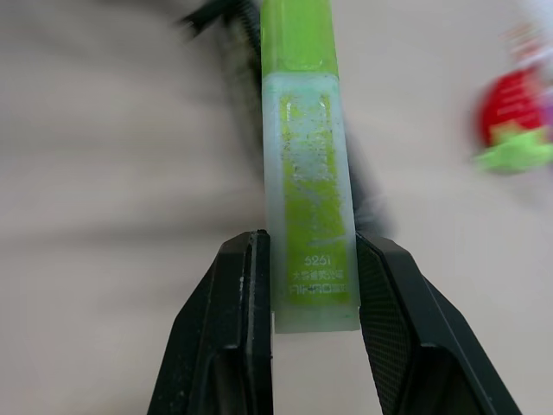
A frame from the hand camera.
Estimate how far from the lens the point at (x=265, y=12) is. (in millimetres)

Approx. 115 millimetres.

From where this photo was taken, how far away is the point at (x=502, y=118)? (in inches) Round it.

Approx. 13 inches.

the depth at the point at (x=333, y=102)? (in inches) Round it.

Approx. 4 inches.

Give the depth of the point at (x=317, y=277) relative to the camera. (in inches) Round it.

Approx. 3 inches.

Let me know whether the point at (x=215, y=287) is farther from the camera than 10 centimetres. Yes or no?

No.

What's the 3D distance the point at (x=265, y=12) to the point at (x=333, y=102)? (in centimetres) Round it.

Approx. 4 centimetres.

